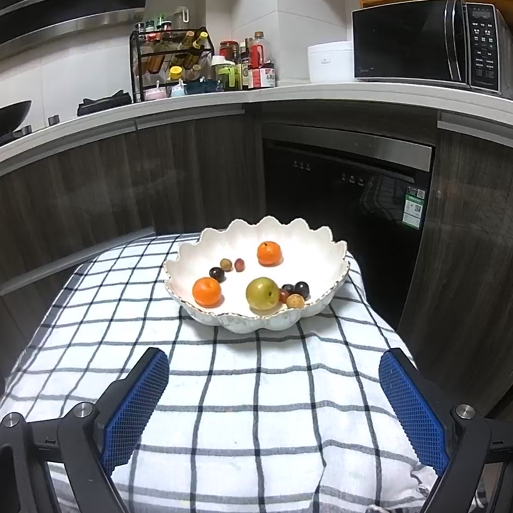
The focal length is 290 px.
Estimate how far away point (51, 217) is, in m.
0.635
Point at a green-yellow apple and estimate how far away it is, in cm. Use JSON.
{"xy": [263, 294], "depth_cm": 39.4}
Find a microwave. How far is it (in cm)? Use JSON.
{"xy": [424, 46], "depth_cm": 46.2}
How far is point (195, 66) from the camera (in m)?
0.942
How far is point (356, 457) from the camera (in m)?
0.210
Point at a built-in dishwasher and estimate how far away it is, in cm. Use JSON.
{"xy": [345, 189], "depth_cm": 68.4}
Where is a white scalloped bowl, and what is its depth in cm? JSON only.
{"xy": [331, 254], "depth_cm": 46.5}
